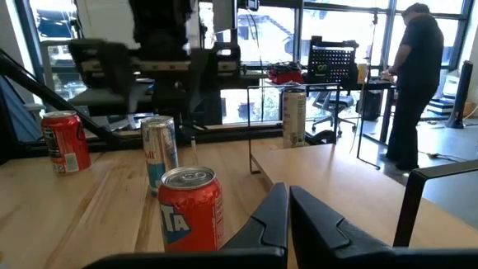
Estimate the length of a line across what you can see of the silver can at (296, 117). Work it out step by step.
Physical size ≈ 5.4 cm
Edges: (283, 117), (305, 117)
Apparent size = 305 - 283 = 22 px
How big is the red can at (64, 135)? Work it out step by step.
Physical size ≈ 11.9 cm
Edges: (58, 112), (73, 171)
Apparent size = √((73 - 58)² + (171 - 112)²) = 61 px
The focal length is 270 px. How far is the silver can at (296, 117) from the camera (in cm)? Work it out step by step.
Distance from the camera = focal length · physical size / apparent size = 270 · 5.4 / 22 = 66.3 cm
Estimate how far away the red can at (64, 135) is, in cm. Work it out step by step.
Distance from the camera = focal length · physical size / apparent size = 270 · 11.9 / 61 = 52.7 cm
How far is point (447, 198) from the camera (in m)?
2.13
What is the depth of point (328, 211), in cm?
7.9
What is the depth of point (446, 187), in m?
2.31
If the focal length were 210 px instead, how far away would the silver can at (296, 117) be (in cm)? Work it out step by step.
Distance from the camera = focal length · physical size / apparent size = 210 · 5.4 / 22 = 51.5 cm
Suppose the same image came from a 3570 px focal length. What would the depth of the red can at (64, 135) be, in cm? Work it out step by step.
Distance from the camera = focal length · physical size / apparent size = 3570 · 11.9 / 61 = 696.4 cm
